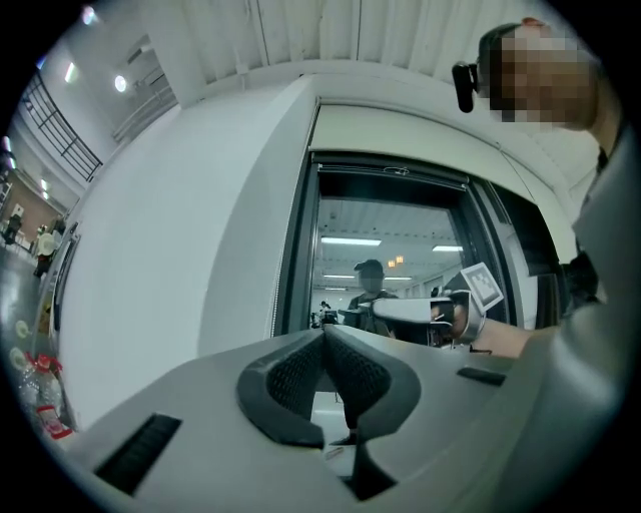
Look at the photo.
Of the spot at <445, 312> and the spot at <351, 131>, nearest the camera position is the spot at <445, 312>.
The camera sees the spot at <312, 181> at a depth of 549 mm.
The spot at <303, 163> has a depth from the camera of 546 mm.
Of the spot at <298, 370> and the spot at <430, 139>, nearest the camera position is the spot at <298, 370>.
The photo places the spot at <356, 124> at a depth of 624 mm.
